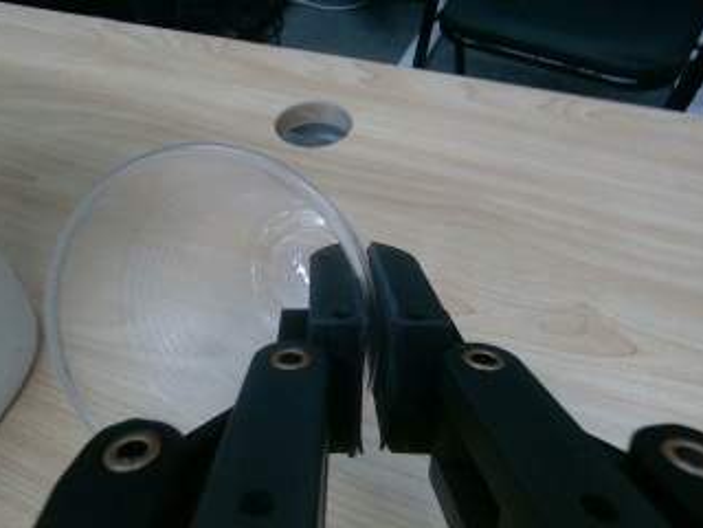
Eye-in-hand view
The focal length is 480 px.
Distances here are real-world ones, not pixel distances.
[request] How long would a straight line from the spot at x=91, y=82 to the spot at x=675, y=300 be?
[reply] 38.8 centimetres.
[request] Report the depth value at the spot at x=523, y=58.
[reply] 75.8 centimetres.
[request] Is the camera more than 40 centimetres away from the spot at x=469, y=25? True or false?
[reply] True.
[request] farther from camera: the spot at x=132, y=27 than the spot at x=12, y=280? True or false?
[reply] True.
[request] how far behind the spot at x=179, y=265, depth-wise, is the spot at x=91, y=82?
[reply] 18.5 centimetres.
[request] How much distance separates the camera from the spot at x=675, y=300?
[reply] 22.5 centimetres.
